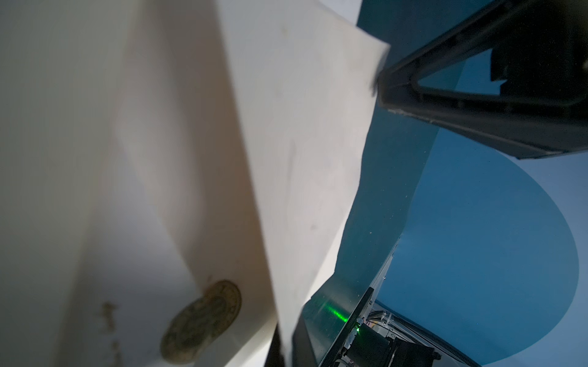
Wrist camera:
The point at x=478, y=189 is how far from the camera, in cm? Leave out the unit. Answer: 39.5
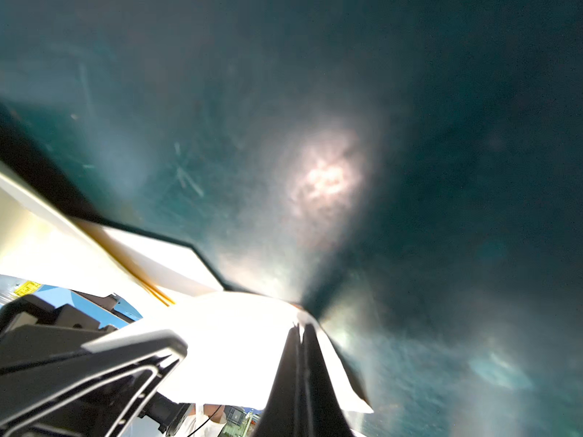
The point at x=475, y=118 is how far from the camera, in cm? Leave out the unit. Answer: 2.4
